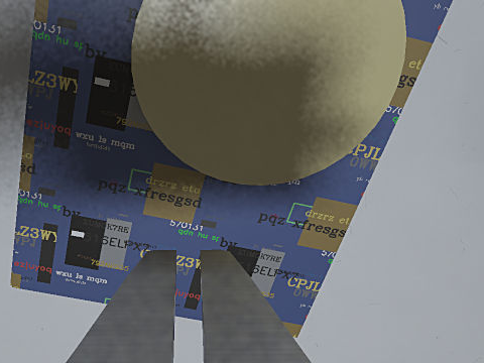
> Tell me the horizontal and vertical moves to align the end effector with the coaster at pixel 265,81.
2.6 centimeters to the right and 3.4 centimeters up
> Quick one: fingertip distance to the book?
5.8 centimeters
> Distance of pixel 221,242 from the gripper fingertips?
6.6 centimeters
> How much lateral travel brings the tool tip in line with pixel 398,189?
9.7 centimeters to the right
